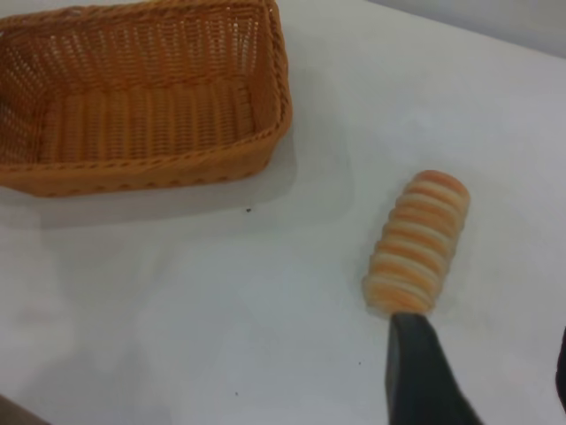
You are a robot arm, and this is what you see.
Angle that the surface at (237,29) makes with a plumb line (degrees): 10
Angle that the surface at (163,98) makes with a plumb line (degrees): 89
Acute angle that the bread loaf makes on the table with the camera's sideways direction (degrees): 64
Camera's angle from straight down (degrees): 31
